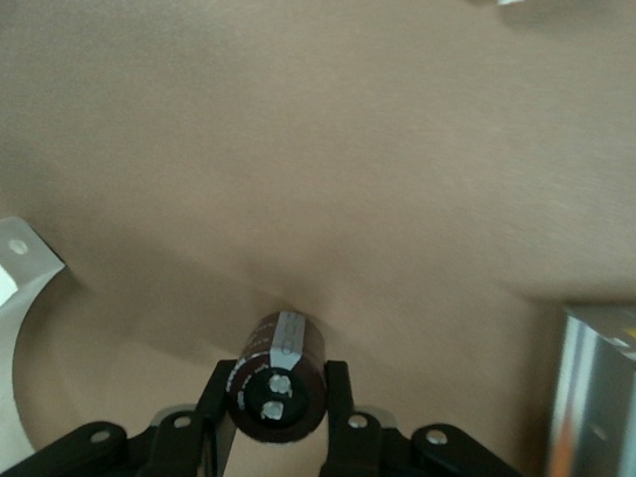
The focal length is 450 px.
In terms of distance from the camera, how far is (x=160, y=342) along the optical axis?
17.5cm

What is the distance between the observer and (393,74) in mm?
150

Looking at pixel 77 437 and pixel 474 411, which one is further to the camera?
pixel 474 411

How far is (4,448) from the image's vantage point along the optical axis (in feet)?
0.58

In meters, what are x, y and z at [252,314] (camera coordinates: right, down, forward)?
(-0.025, 0.029, 0.172)

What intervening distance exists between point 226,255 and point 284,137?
0.05 metres

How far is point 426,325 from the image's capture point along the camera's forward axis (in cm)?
17.4

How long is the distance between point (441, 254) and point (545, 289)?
0.04 m

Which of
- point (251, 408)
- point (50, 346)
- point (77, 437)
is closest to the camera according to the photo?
point (77, 437)

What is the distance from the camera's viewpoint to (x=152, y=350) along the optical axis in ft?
0.58

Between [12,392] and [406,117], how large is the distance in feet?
0.61

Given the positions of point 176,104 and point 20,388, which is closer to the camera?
point 176,104

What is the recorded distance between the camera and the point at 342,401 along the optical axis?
0.436ft

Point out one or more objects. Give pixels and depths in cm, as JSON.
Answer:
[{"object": "capacitor", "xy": [273, 377], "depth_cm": 13.2}]

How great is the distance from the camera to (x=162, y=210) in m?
0.16

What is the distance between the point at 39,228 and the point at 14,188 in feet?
0.05

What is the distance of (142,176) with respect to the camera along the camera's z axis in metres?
0.16

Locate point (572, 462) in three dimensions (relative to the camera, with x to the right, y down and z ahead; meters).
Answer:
(0.097, 0.086, 0.174)
